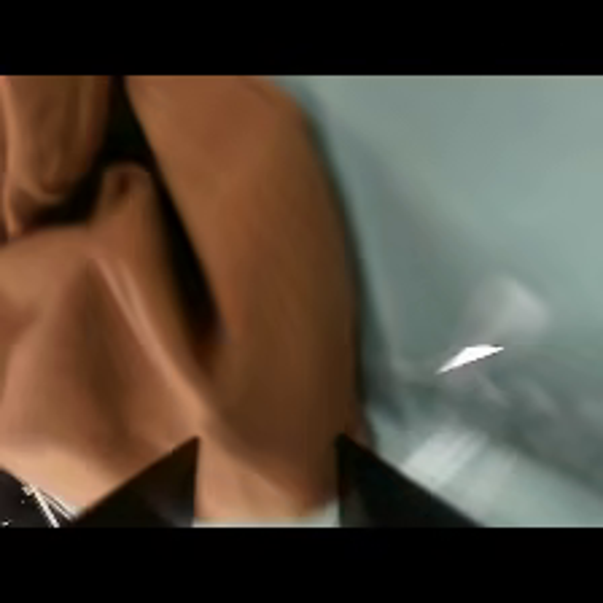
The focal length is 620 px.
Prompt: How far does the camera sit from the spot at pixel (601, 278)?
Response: The camera is 4.4 in from the spot at pixel (601, 278).

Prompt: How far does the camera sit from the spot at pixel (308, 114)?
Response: The camera is 5.7 in from the spot at pixel (308, 114).

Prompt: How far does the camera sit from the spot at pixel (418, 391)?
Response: The camera is 6.4 in from the spot at pixel (418, 391).

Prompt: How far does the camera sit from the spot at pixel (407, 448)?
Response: The camera is 7.0 in from the spot at pixel (407, 448).

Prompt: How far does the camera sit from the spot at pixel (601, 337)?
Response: The camera is 4.6 in from the spot at pixel (601, 337).

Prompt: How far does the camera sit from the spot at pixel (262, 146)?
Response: The camera is 6.0 in from the spot at pixel (262, 146).

